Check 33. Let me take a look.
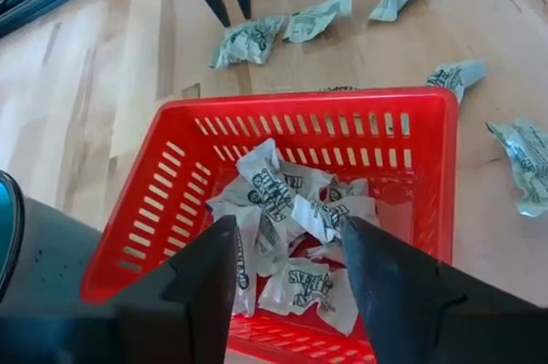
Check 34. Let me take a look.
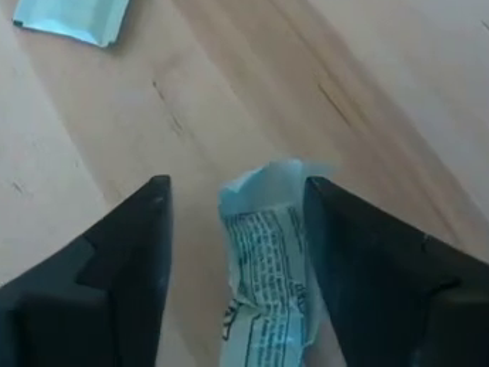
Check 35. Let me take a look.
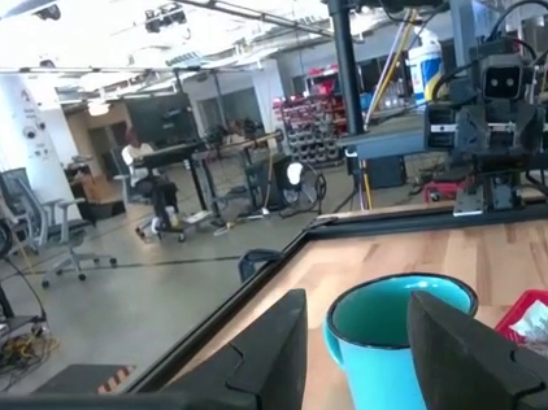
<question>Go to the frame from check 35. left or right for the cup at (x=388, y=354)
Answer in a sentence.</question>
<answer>The cup at (x=388, y=354) is positioned to the gripper's right.</answer>
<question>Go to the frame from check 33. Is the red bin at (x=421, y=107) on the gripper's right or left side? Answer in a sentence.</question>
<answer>For alignment with the red bin at (x=421, y=107), the direction of travel is right.</answer>
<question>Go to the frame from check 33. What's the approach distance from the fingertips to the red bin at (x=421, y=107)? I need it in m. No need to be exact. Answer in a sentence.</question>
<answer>The forward distance from the fingertips along the gripper's axis to the red bin at (x=421, y=107) is 0.05 meters.</answer>
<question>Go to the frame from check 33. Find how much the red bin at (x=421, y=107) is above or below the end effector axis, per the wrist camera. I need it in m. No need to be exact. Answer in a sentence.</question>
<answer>In the wrist view, the vertical jog that puts the tool tip in line with the red bin at (x=421, y=107) is 0.03 meters up.</answer>
